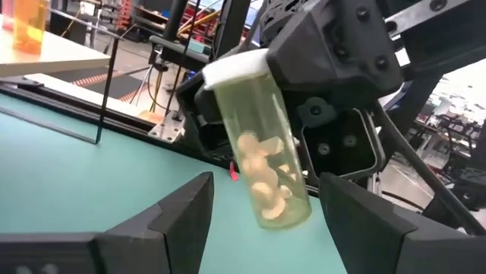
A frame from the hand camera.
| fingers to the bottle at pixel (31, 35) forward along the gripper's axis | 6.6 in. |
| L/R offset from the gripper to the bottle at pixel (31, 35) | Left by 8.9 in. |
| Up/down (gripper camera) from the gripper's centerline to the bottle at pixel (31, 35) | Up. |
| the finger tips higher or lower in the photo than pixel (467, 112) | Lower. |
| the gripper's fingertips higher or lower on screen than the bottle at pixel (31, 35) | Lower. |
